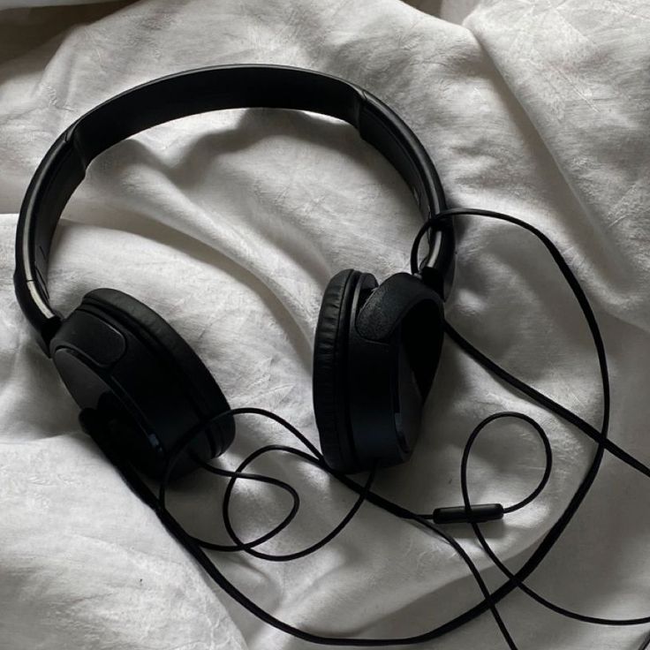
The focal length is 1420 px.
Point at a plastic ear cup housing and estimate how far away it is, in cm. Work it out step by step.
Position in the image: (374, 367)
Edge pixels: (358, 470), (393, 275)
Apparent size = sqrt((393 - 358)**2 + (470 - 275)**2) = 198 px
True size ~ 7.0 cm
Distance from the camera = focal length * true size / apparent size = 1420 * 7.0 / 198 = 50.2 cm
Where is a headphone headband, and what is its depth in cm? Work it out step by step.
Position in the image: (201, 101)
Edge pixels: (28, 189), (406, 125)
Apparent size = sqrt((406 - 28)**2 + (189 - 125)**2) = 383 px
True size ~ 15.6 cm
Distance from the camera = focal length * true size / apparent size = 1420 * 15.6 / 383 = 57.8 cm
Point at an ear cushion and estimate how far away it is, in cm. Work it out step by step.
Position in the image: (334, 371)
Edge pixels: (332, 468), (337, 274)
Apparent size = sqrt((337 - 332)**2 + (468 - 274)**2) = 194 px
True size ~ 6.9 cm
Distance from the camera = focal length * true size / apparent size = 1420 * 6.9 / 194 = 50.5 cm
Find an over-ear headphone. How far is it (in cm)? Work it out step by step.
Position in the image: (162, 362)
Edge pixels: (18, 231), (438, 344)
Apparent size = sqrt((438 - 18)**2 + (344 - 231)**2) = 435 px
True size ~ 15.9 cm
Distance from the camera = focal length * true size / apparent size = 1420 * 15.9 / 435 = 51.9 cm
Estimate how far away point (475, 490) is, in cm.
54.4
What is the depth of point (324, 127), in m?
0.601
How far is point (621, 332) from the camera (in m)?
0.553
